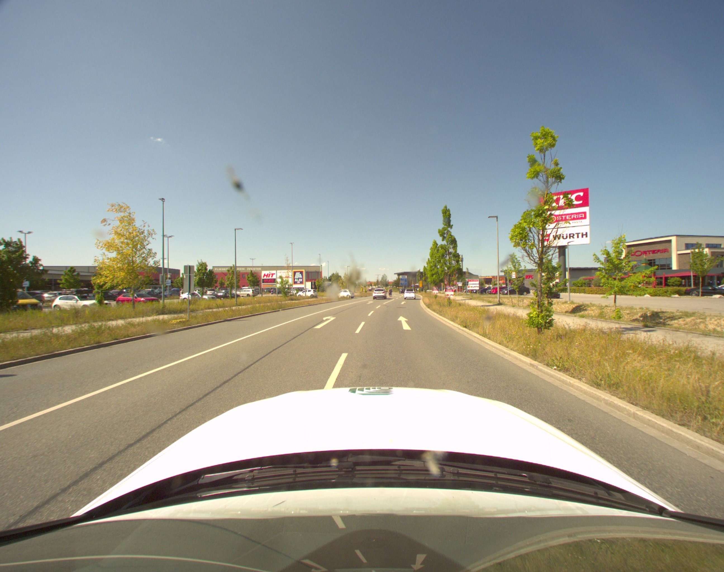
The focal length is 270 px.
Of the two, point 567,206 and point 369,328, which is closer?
point 567,206

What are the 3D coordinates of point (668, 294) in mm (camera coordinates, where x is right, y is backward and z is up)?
(36101, -32465, -1176)

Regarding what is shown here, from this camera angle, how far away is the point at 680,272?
127ft

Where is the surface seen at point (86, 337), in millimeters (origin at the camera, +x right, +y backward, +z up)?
(-8763, -8454, -1626)

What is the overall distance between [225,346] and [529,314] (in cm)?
848

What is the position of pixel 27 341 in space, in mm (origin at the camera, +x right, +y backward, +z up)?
(-9998, -7980, -1649)

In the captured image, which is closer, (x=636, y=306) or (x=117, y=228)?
(x=117, y=228)

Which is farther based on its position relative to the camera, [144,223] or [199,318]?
[144,223]

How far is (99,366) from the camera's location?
5.65 metres

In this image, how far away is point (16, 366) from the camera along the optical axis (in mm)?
6016

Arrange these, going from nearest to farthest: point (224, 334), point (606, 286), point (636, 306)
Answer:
point (224, 334)
point (606, 286)
point (636, 306)

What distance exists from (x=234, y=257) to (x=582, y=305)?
3150cm

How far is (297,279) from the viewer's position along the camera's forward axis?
144 feet

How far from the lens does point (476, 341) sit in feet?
25.3

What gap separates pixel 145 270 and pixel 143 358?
15.2m

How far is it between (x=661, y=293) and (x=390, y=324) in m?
41.0

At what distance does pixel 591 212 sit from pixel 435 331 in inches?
2315

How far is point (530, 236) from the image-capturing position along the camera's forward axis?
24.3ft

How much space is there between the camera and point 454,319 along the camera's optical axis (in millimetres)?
12140

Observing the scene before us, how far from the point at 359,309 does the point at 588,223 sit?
53.8m

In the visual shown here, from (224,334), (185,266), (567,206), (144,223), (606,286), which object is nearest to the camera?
(567,206)

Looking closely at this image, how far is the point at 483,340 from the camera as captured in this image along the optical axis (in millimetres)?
7656

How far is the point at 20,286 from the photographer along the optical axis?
16425mm
